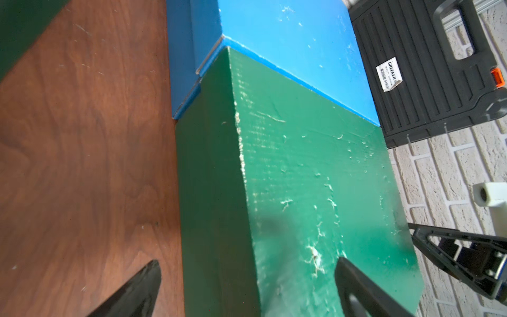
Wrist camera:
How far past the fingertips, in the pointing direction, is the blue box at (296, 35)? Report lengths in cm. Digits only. 15.9
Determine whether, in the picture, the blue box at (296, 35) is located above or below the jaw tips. above
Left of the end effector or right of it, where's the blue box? right
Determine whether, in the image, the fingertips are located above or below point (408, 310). above
